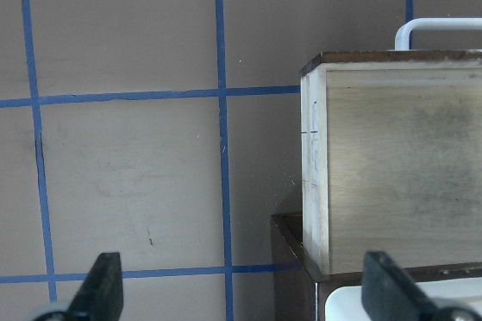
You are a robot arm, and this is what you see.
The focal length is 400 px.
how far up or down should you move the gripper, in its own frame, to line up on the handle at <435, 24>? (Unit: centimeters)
11 up

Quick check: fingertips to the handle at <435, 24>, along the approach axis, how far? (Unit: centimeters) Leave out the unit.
24

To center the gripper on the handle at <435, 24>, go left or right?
right

